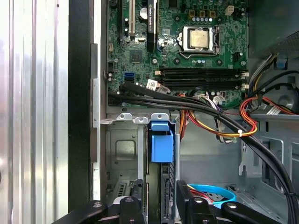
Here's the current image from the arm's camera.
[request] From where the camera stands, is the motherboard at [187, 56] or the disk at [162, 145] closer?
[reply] disk
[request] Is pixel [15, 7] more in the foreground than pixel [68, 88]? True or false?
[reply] False
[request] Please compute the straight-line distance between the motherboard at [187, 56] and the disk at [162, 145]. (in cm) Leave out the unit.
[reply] 20.0
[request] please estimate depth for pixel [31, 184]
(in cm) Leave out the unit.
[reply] 32.9
